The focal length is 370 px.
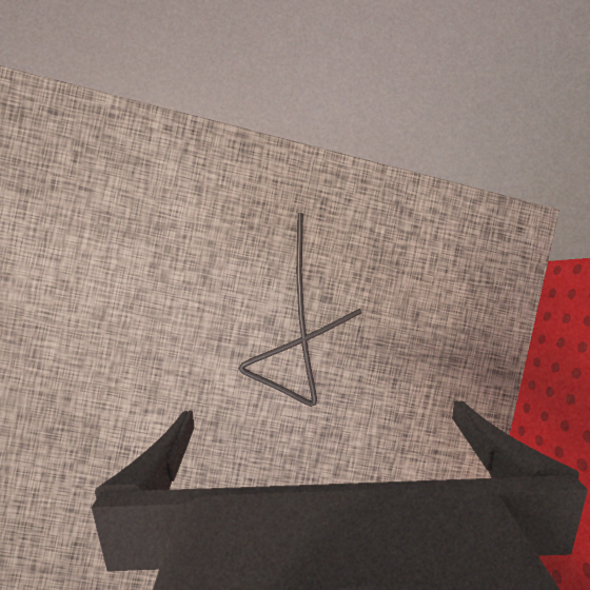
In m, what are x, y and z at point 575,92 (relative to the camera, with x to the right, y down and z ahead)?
(0.897, -0.648, 1.197)

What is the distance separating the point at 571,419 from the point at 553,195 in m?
0.86

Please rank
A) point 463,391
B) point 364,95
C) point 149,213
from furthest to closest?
point 364,95 → point 463,391 → point 149,213

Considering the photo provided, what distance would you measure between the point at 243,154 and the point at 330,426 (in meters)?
0.31

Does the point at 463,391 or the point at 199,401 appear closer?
the point at 199,401

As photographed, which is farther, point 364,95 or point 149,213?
point 364,95

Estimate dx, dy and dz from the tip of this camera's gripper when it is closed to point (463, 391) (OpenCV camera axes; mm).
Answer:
(179, 61, 274)

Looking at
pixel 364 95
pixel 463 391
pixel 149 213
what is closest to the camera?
pixel 149 213

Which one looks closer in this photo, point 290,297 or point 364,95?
point 290,297

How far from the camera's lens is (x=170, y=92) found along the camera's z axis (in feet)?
3.54

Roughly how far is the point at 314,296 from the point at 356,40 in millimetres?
1064

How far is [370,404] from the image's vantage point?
0.41m

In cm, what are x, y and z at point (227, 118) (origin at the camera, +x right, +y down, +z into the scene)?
(-19.9, -51.6, 109.6)

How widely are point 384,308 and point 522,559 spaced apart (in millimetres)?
341

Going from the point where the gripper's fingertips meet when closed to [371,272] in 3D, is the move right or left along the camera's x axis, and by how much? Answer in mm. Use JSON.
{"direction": "right", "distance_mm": 72}

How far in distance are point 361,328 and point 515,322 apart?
17.9 cm

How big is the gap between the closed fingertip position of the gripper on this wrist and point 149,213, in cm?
31.4

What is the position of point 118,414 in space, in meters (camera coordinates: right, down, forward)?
(-0.183, 0.124, 0.389)

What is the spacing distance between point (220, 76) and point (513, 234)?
0.99m

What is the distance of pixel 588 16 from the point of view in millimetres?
1193

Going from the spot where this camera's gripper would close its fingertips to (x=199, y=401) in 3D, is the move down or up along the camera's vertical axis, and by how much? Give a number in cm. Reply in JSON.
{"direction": "down", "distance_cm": 6.5}

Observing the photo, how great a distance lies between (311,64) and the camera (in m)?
1.11

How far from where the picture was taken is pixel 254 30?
1.10 metres

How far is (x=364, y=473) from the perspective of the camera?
41.6 cm

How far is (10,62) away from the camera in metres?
1.04

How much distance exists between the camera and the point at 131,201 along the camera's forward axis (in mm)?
384

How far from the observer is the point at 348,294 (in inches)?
16.07
